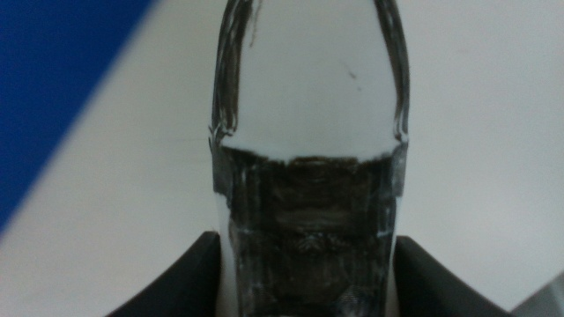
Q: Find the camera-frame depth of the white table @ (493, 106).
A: The camera is 15.8 centimeters from the white table @ (493, 106).
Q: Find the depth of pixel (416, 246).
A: The camera is 10.6 centimeters from pixel (416, 246).
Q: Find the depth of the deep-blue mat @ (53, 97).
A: The camera is 16.7 centimeters from the deep-blue mat @ (53, 97).
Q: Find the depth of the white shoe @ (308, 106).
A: The camera is 8.2 centimeters from the white shoe @ (308, 106).
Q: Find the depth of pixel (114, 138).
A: The camera is 17.2 centimeters from pixel (114, 138).
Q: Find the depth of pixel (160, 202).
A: The camera is 18.0 centimeters from pixel (160, 202).
